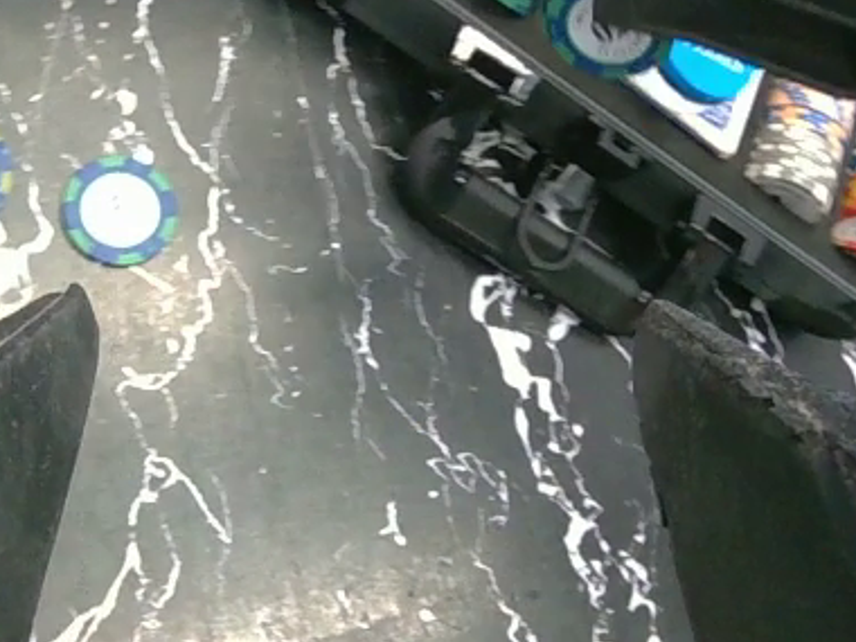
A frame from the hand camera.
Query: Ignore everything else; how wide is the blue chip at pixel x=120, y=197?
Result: Width-wise, the blue chip at pixel x=120, y=197 comes in at 4.0 cm.
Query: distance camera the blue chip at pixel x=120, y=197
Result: The distance between the lens and the blue chip at pixel x=120, y=197 is 34.8 cm.
